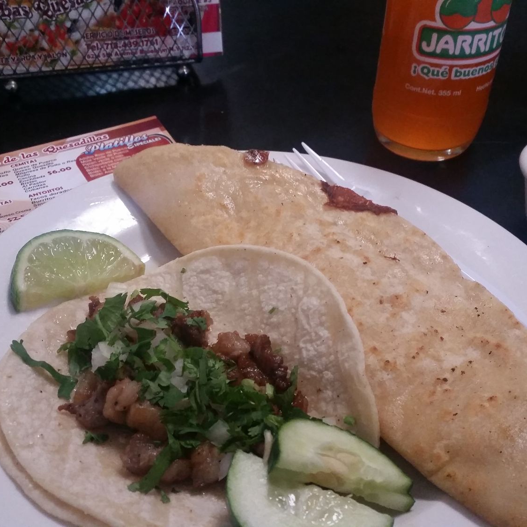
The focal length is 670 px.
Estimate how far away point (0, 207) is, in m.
0.330
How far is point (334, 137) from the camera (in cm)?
41.2
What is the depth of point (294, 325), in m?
0.255
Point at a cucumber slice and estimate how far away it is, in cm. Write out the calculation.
Pixel: (339, 462)
Edge pixels: (275, 438), (412, 498)
Apparent span = sqrt((412 - 275)**2 + (498 - 438)**2) = 150 px
Physical span ~ 4.7 cm
Distance from the camera = focal length * physical span / apparent span = 670 * 4.7 / 150 = 21.0 cm
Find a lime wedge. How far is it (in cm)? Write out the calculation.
Pixel: (68, 267)
Edge pixels: (9, 280), (136, 253)
Apparent span = sqrt((136 - 9)**2 + (280 - 253)**2) = 130 px
Physical span ~ 5.3 cm
Distance from the camera = focal length * physical span / apparent span = 670 * 5.3 / 130 = 27.3 cm
